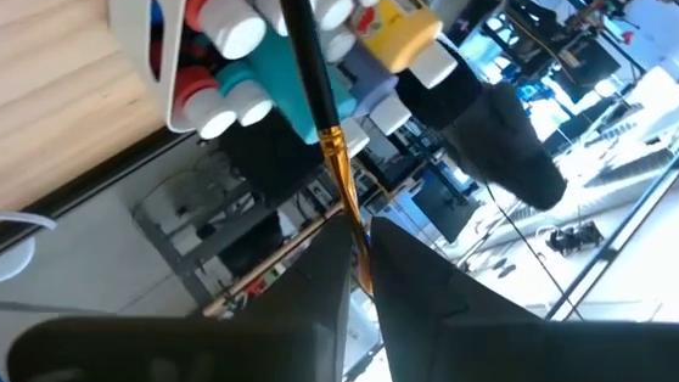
farther from camera: the gold ferrule at (x=337, y=162) or the point at (x=4, y=112)? Use a full sentence.
Of the two, the gold ferrule at (x=337, y=162) and the point at (x=4, y=112), the farther is the point at (x=4, y=112).
What's the z-distance of the point at (x=211, y=155) from the camera? Use a full sentence.
Measured from the camera, the point at (x=211, y=155) is 261.4 cm away.
Not the pixel distance, the real one: how far is the gold ferrule at (x=337, y=162) from the dark handle at (x=301, y=35)? Use a full sentence.
From the gold ferrule at (x=337, y=162) to the dark handle at (x=301, y=35) it is 3.1 cm.
Depth of the dark handle at (x=301, y=35) from the viewer? Use a full sentence.
The depth of the dark handle at (x=301, y=35) is 8.6 cm.
Estimate how far the point at (x=606, y=192) lies from the point at (x=101, y=220) in the physical scene. Use a full sentence.
As the crow flies, the point at (x=101, y=220) to the point at (x=606, y=192) is 447.7 cm.
Estimate the camera's range to the point at (x=326, y=243). Use a full sentence.
The estimated depth of the point at (x=326, y=243) from the camera is 8.5 cm.
